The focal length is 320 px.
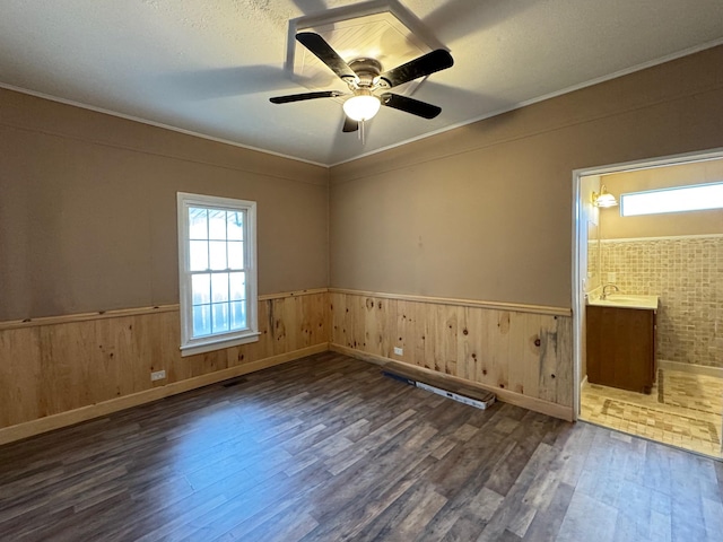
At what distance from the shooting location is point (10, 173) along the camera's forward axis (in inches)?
103

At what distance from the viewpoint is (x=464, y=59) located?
224cm

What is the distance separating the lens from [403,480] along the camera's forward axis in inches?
82.8

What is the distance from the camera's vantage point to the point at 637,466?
2189 millimetres

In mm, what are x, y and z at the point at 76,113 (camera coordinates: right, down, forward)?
(-2521, -1393, 2871)

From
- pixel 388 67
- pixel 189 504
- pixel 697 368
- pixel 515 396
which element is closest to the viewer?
pixel 189 504

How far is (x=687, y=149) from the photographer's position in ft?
7.43

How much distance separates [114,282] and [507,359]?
387 centimetres

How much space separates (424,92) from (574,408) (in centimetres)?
296

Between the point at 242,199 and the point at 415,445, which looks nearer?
the point at 415,445

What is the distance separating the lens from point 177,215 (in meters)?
3.48

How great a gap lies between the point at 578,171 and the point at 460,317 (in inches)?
67.9

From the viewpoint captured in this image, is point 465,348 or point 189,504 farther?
point 465,348

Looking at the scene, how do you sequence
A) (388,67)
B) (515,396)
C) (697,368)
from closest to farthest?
(388,67) < (515,396) < (697,368)

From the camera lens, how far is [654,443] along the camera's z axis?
2.46 metres

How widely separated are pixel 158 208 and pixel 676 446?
4917mm

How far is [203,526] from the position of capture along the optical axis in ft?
5.74

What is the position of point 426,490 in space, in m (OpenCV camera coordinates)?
(0.40, 1.36, 2.01)

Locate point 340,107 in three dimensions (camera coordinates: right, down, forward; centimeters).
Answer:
(-19, -149, 296)

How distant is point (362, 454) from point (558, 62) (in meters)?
3.15

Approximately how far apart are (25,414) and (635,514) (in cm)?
439

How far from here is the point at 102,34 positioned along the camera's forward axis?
1958mm

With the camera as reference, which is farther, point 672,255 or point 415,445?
point 672,255
